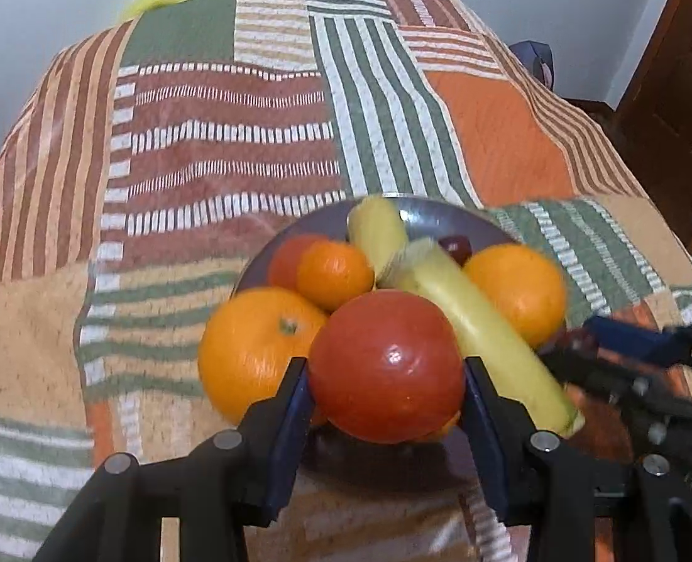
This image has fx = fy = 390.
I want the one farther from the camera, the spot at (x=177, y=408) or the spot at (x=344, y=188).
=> the spot at (x=344, y=188)
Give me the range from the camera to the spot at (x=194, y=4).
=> 33.2 cm
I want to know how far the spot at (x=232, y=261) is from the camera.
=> 24.8 cm
